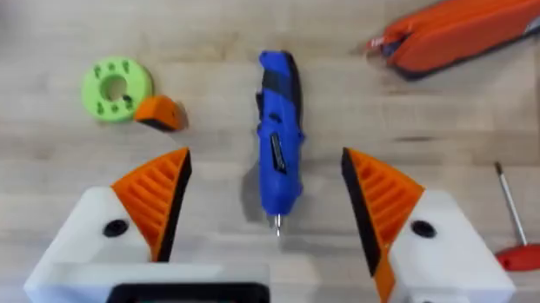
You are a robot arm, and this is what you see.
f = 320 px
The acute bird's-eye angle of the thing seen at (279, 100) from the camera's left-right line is 87 degrees.
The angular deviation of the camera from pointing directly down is 7 degrees.
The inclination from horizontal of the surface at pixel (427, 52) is 74 degrees.
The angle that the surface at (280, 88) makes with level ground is 4 degrees.
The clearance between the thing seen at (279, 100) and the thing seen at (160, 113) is 3.9 inches.
